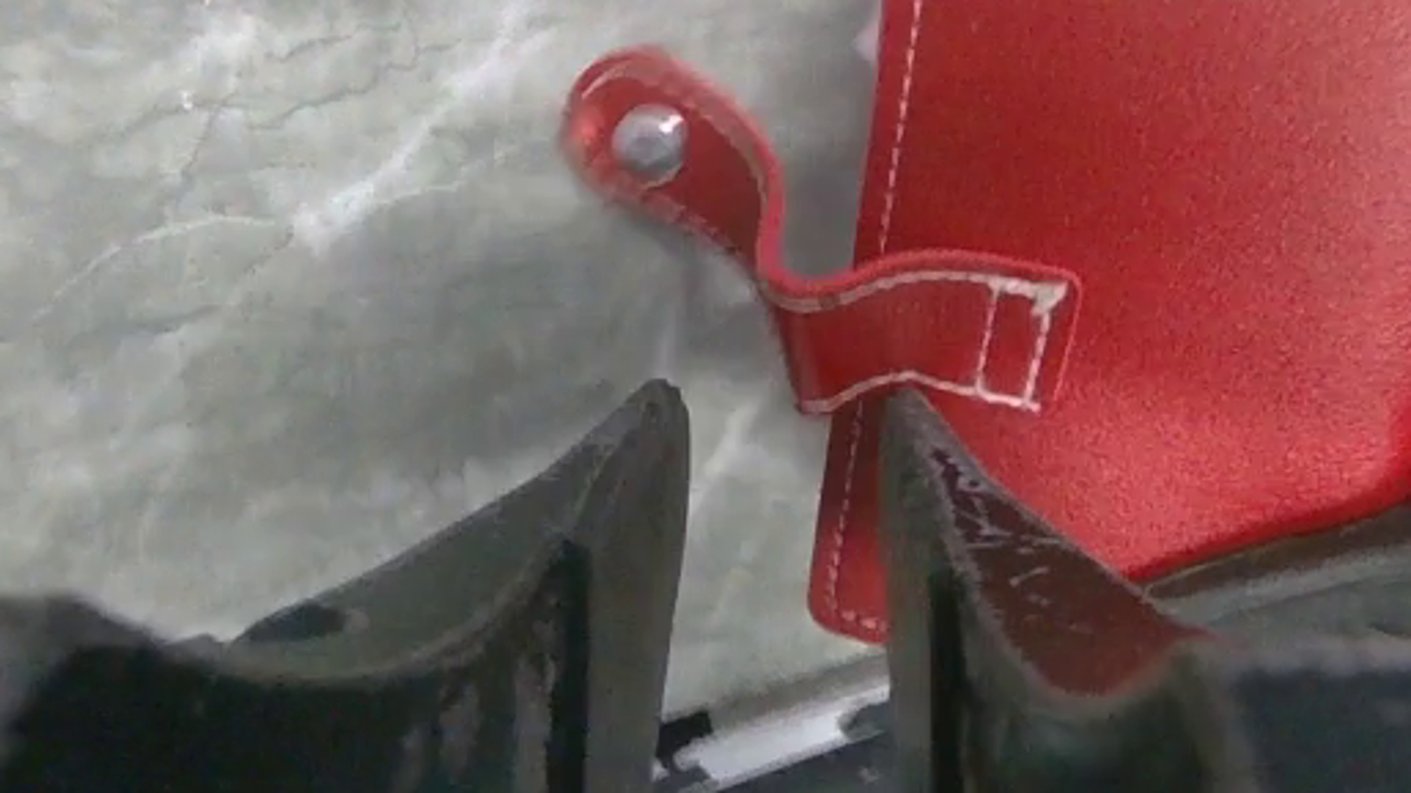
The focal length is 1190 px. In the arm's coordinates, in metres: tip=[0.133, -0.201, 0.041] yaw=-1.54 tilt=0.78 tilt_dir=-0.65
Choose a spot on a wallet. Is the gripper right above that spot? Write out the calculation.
Wallet: pixel (1217, 100)
Where the gripper would land: (668, 320)
Gap right in the image ≈ 0.033 m
Gap up in the image ≈ 0.041 m
Image right, in the arm's axes = (cos(yaw), sin(yaw)) = (cos(-1.54), sin(-1.54)) = (0.031, -1.000)
Image up, in the arm's axes = (-sin(yaw), cos(yaw)) = (1.000, 0.031)
Move = gap right × image right + gap up × image up = 0.033 × (0.031, -1.000) + 0.041 × (1.000, 0.031) = (0.042, -0.032) m
Target = tip + move = (0.133, -0.201) + (0.042, -0.032) = (0.175, -0.233) m
Distance to move = √(0.042² + (-0.032)²) = 0.053 m
Lined up (within 0.02 m)? 0.053 ≥ 0.02, so no
